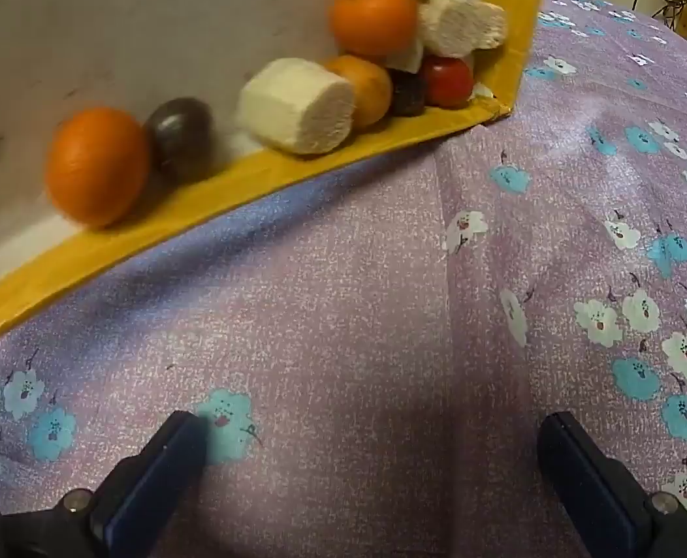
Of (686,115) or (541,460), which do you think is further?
(686,115)

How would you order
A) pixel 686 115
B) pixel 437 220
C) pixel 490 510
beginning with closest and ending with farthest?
pixel 490 510
pixel 437 220
pixel 686 115

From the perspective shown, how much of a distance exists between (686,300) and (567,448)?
0.353 feet

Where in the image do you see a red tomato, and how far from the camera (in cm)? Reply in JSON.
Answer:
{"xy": [447, 81], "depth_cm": 17.2}

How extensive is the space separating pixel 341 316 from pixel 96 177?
3.48 inches

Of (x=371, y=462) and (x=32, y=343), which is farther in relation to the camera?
(x=32, y=343)

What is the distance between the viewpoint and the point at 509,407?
109 millimetres

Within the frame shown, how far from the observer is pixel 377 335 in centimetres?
12.8

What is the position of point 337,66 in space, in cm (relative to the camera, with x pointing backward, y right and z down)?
(-14.4, -0.4, -8.4)

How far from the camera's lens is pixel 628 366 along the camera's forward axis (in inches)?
4.44

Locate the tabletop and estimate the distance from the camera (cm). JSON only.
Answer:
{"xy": [349, 294], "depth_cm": 13.7}

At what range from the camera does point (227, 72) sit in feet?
0.405

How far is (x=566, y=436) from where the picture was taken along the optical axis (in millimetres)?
86

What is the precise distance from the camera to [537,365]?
116 mm

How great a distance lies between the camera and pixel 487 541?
0.087 metres

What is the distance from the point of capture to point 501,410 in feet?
0.358

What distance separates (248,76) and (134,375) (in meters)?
0.112

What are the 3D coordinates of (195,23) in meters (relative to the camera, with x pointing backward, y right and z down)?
(-0.105, -0.049, -0.083)

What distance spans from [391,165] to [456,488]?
137 millimetres
